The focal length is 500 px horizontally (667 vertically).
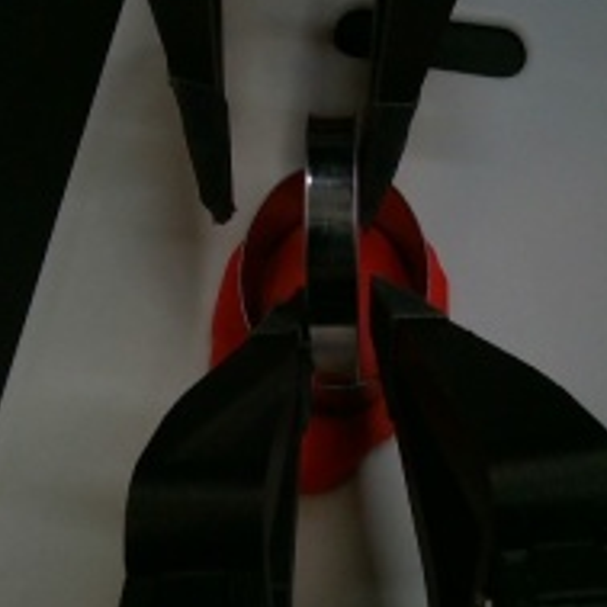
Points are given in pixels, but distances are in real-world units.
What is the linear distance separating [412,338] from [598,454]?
0.149 feet

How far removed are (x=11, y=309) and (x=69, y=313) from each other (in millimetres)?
22

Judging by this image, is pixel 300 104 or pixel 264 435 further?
pixel 300 104

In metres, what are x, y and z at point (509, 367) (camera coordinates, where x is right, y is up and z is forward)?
(0.039, -0.009, 0.095)

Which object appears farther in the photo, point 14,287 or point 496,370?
point 14,287

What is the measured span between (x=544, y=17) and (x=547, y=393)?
16.5 cm

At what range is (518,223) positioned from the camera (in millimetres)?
180

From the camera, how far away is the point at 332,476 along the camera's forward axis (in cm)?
15.8

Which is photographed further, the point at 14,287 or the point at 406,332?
the point at 14,287

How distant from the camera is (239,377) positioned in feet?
0.33

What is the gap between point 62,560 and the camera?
0.16 meters

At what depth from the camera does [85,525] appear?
6.34 inches

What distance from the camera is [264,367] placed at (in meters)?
0.10

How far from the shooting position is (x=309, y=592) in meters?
0.15

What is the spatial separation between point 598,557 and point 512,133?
0.479 ft

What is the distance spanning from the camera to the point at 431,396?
0.326 ft

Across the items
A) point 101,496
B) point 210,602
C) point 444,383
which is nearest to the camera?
point 210,602

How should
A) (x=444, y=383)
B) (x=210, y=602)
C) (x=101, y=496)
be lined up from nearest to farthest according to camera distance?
(x=210, y=602) < (x=444, y=383) < (x=101, y=496)

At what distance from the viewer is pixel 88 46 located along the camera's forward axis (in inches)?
8.26

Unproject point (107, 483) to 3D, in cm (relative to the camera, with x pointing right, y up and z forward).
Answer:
(-6.2, -4.3, 16.4)

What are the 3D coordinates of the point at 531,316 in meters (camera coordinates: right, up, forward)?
(0.079, -0.003, 0.171)

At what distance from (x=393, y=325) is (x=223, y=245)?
0.270ft

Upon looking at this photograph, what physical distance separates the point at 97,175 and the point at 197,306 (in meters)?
0.06
